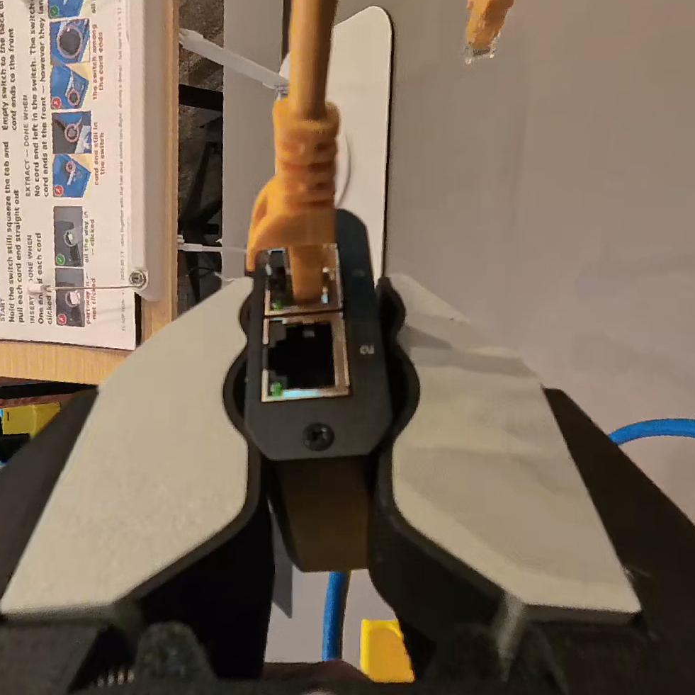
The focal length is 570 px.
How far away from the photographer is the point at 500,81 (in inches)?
13.47

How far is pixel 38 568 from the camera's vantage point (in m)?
0.065

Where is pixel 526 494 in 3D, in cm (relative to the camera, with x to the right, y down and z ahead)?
(2.3, 1.9, 7.7)

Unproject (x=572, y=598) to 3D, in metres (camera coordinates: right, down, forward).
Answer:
(0.025, 0.028, 0.065)

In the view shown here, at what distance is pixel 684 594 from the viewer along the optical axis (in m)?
0.066

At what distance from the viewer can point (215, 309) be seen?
111 mm

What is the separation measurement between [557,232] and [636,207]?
4.3 centimetres

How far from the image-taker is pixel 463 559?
6.8cm

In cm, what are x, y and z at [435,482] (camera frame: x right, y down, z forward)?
(1.2, 1.8, 7.8)

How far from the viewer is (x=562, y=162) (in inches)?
12.33

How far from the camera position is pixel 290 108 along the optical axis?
0.075 meters

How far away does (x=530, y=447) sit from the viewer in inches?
3.28

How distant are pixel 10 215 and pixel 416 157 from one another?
287mm

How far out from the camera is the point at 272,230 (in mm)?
84
